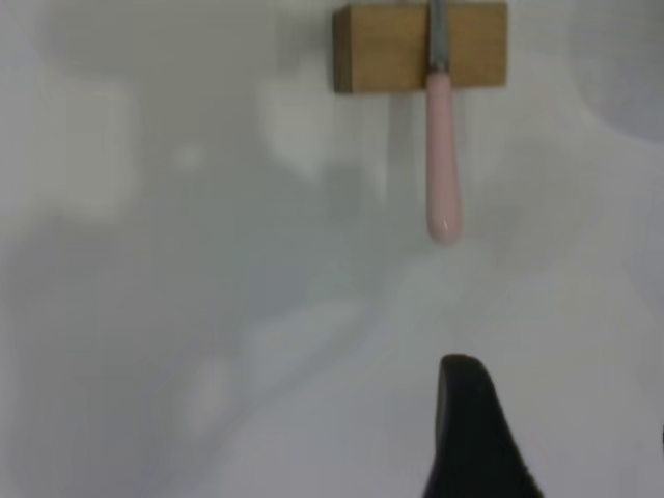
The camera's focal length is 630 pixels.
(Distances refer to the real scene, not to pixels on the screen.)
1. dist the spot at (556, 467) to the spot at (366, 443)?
My estimate is 0.104 m.
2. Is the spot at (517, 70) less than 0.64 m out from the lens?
Yes.
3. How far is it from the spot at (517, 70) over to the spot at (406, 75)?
It's about 0.070 m.
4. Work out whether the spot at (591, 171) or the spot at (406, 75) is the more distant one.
I'd go with the spot at (591, 171).
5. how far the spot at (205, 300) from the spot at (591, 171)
About 0.192 m.
